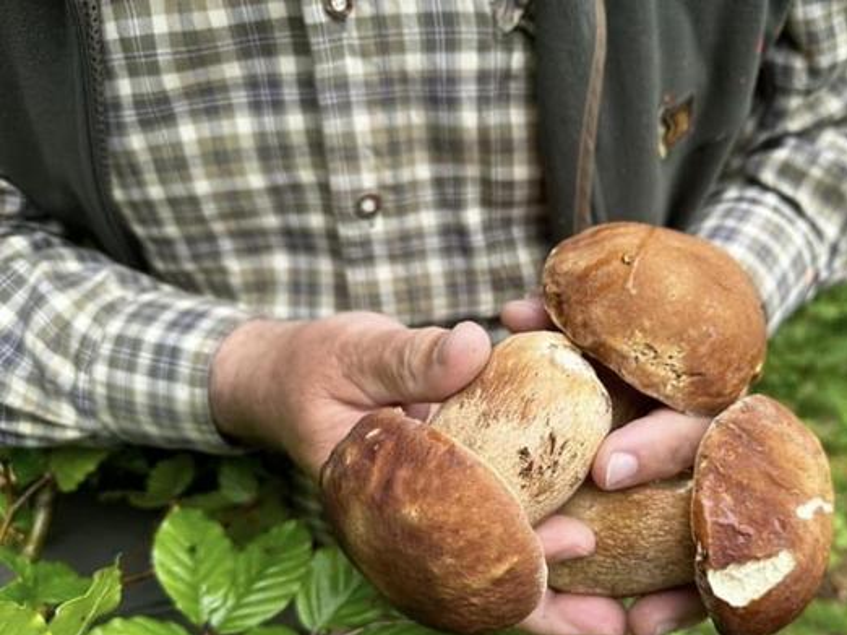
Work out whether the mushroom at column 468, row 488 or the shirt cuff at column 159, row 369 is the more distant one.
Looks like the shirt cuff.
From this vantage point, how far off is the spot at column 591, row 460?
It's 21.2 in away.
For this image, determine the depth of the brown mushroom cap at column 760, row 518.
About 20.2 in.
